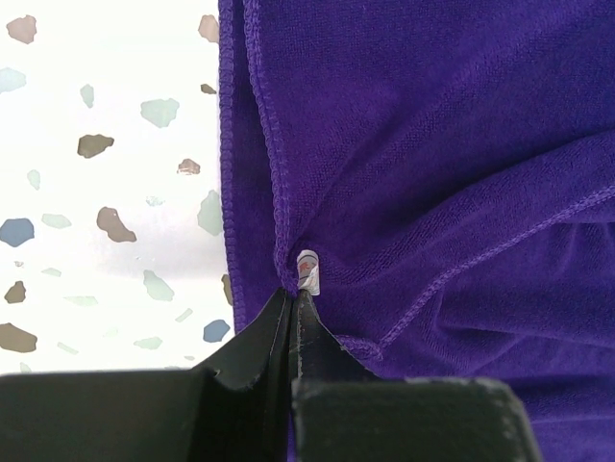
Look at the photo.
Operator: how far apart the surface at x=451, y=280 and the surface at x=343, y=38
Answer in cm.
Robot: 12.3 cm
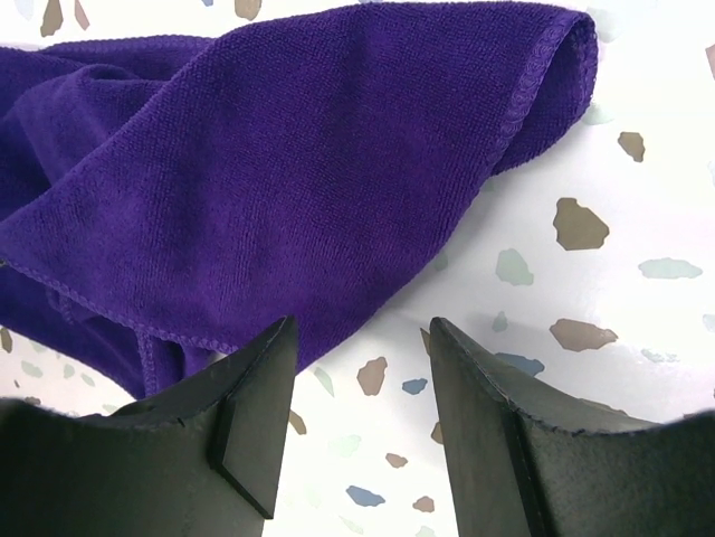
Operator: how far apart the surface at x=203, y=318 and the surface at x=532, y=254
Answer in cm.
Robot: 12.8 cm
